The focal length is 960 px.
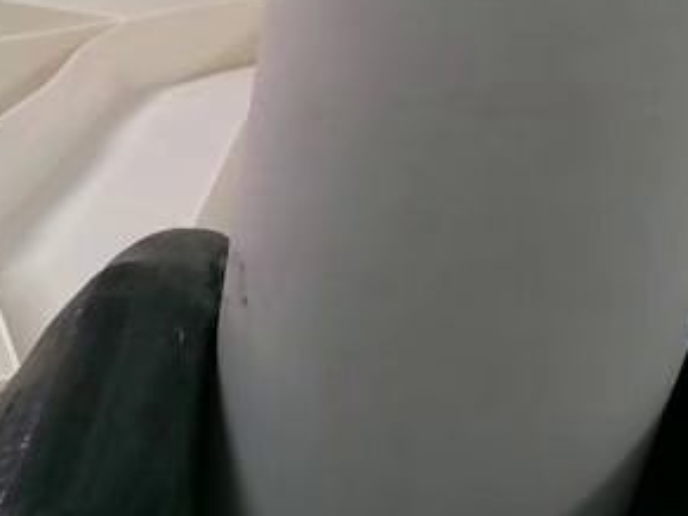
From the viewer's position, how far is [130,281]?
0.073m

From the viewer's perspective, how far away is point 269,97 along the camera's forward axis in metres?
0.062

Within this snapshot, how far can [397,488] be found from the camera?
0.064 metres

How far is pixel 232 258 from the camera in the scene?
0.220 ft

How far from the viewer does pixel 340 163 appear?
58mm

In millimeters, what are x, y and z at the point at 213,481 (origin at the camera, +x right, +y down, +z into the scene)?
(-10, 16, 72)

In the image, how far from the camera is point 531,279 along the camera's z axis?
5.8 cm

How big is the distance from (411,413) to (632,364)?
1.5 cm

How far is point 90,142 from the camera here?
34.0cm

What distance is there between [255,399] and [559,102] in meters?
0.029

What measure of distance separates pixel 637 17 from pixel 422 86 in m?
0.013

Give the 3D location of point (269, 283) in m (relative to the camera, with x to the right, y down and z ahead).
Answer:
(-0.005, 0.002, 0.063)

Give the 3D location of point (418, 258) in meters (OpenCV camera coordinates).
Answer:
(0.004, 0.000, 0.058)

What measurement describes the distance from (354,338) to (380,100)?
15 mm

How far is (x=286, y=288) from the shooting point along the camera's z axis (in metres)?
0.062

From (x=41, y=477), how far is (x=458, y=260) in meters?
0.028

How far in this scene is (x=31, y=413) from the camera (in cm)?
6.2
